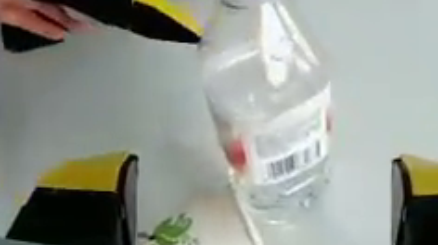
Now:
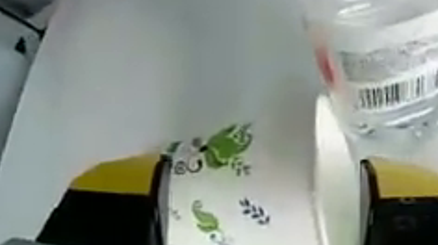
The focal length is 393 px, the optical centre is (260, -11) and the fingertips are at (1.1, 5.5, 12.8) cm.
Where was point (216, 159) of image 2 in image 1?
[167, 240]
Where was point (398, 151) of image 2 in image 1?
[294, 218]
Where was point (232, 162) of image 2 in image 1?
[182, 239]
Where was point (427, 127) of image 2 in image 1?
[312, 196]
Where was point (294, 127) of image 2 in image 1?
[221, 205]
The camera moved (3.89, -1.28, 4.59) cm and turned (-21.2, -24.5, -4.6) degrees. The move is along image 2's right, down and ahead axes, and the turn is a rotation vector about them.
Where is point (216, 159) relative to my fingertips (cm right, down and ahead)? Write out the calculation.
Match in image 1: (167, 240)
Lens distortion: too large to triangulate
Estimated depth ≈ 13.7 cm
Right of the camera ≈ -1.7 cm
Down from the camera ≈ 6.4 cm
From the fingertips = (right, down, depth) − fingertips = (-1.7, 6.4, 13.7) − (1.1, 5.5, 12.8) = (-2.8, 0.9, 0.9) cm
Would the fingertips close on that exact spot? maybe
